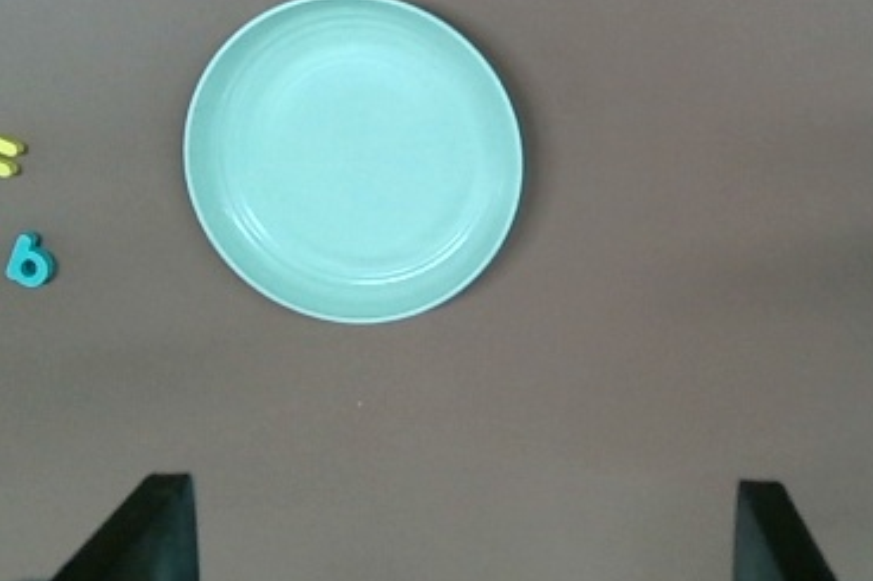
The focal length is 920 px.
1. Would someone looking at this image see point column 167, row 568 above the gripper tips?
no
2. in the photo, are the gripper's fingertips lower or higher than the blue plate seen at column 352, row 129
lower
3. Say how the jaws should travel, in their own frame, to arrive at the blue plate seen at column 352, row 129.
left: 3.8 inches, up: 1.5 inches, forward: 15.7 inches
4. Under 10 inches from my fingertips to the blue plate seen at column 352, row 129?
no
